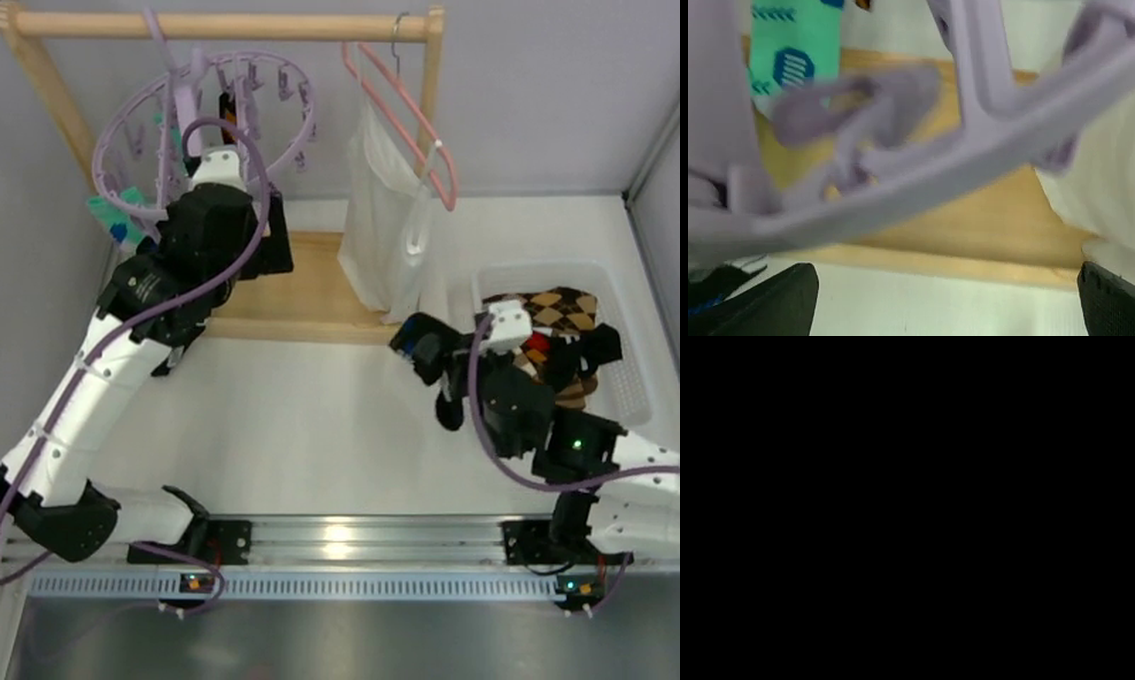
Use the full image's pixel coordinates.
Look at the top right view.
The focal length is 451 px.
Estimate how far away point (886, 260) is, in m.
0.447
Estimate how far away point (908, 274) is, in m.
0.497
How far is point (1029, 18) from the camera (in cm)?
58.4
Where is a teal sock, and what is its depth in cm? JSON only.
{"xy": [791, 43], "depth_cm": 47.5}
